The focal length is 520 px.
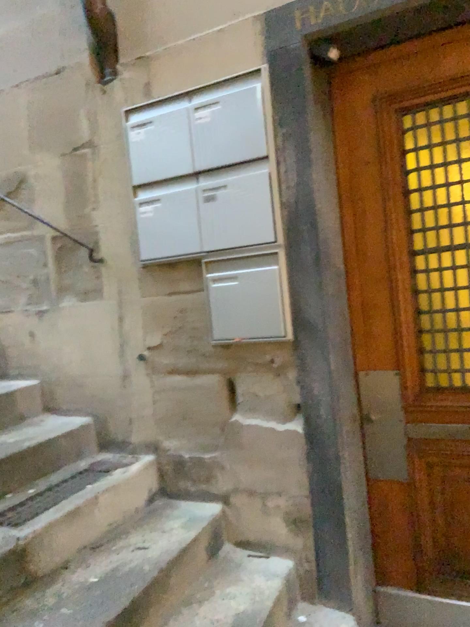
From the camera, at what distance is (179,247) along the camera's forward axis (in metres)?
2.02

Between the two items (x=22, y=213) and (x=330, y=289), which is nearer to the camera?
(x=330, y=289)

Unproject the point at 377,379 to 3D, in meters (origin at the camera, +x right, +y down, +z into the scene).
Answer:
(0.53, 0.27, 1.95)

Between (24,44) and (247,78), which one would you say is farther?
(24,44)

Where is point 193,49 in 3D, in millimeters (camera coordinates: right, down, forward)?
(-156, -988, 2008)

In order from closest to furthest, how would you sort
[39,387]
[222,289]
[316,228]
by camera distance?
[316,228] → [222,289] → [39,387]

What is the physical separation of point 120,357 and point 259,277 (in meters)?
0.75

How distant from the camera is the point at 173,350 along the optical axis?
212 cm

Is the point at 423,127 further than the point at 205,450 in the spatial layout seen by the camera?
No

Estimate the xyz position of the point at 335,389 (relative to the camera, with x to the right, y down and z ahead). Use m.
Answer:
(0.36, 0.29, 1.85)

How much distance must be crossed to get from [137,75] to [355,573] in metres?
2.11

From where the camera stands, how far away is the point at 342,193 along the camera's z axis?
1.98m

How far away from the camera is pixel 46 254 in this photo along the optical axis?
8.03 ft

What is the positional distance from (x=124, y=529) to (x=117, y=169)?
55.3 inches

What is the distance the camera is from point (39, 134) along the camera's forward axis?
242 centimetres

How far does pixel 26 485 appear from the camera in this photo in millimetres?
1876

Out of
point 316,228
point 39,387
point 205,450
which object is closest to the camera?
point 316,228

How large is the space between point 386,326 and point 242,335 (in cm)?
53

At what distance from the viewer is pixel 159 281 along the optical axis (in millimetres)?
2145

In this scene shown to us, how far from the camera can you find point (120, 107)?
7.24 ft

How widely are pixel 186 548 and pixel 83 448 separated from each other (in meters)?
0.66

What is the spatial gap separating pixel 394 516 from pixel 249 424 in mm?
648

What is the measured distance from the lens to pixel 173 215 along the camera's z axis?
2.06 m
